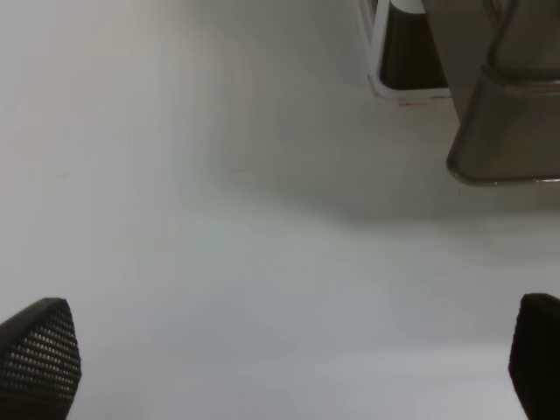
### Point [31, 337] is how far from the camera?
10.2 cm.

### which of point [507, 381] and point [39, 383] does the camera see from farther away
Point [507, 381].

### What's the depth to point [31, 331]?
10.2 cm.

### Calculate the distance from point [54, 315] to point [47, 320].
0.3 cm.

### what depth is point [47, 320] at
10.7 cm.

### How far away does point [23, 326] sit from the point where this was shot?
10.2 cm.

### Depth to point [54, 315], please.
11.0 cm.

